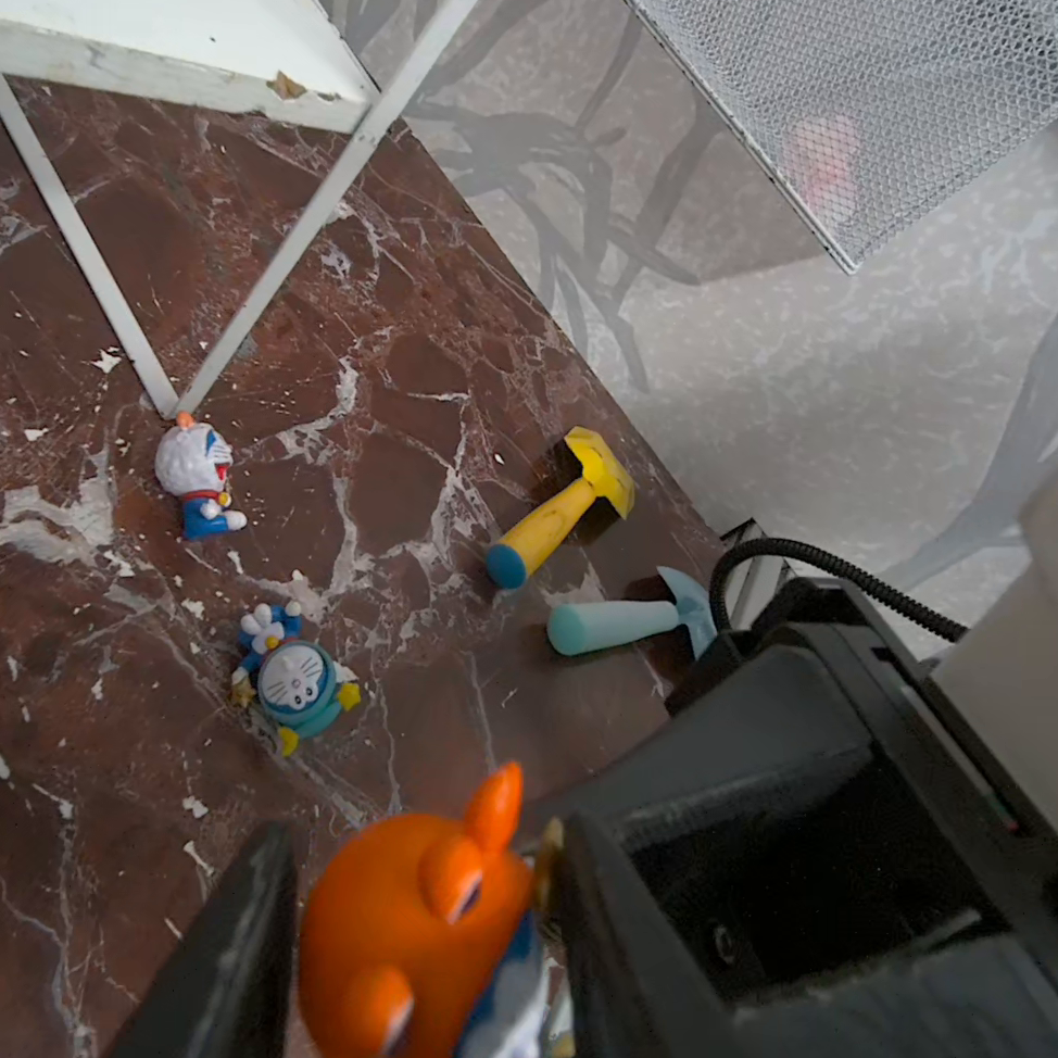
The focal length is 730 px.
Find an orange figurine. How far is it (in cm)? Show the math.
Position in the image: (419, 932)
Edge pixels: (301, 949), (537, 927)
Size in pixels = sqrt((537 - 301)^2 + (949 - 927)^2) = 237 px
Actual size ≈ 2.6 cm
Depth = focal length * actual size / size in pixels = 730 * 2.6 / 237 = 8.0 cm
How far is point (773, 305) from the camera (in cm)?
61.5
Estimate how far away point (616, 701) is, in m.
0.417
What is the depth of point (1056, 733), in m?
0.110
